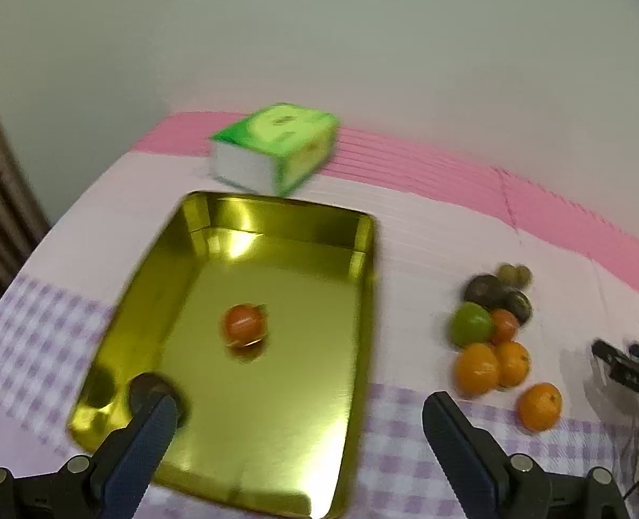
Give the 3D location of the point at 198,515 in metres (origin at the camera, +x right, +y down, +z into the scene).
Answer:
(-0.078, 0.164, 0.153)

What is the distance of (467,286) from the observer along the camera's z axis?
285mm

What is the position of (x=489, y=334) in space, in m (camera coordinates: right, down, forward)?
(0.143, 0.058, 0.241)

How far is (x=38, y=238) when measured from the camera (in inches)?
32.51

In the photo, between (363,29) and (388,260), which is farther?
(363,29)

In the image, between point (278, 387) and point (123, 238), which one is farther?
point (123, 238)

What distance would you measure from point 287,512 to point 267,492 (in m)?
0.020

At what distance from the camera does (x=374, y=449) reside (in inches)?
7.76

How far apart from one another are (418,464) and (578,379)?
20.4cm

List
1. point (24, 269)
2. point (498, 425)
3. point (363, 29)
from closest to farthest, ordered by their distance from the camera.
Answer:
1. point (498, 425)
2. point (24, 269)
3. point (363, 29)

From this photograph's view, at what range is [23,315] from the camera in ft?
0.756

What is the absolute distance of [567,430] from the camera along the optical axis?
205 millimetres

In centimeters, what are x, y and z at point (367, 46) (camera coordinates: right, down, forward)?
(7.3, -31.2, 40.0)

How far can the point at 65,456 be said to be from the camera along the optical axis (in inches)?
6.18

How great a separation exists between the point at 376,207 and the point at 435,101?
0.222 meters

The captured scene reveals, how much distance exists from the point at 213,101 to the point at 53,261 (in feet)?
1.240

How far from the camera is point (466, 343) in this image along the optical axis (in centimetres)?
24.4

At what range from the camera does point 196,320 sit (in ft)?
0.826

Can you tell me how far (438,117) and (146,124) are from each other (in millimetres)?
539

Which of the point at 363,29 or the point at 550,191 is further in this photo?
the point at 550,191

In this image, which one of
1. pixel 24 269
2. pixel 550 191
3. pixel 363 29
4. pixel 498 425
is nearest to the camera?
pixel 498 425

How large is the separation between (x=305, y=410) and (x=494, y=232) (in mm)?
308

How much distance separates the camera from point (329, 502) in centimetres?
16.9
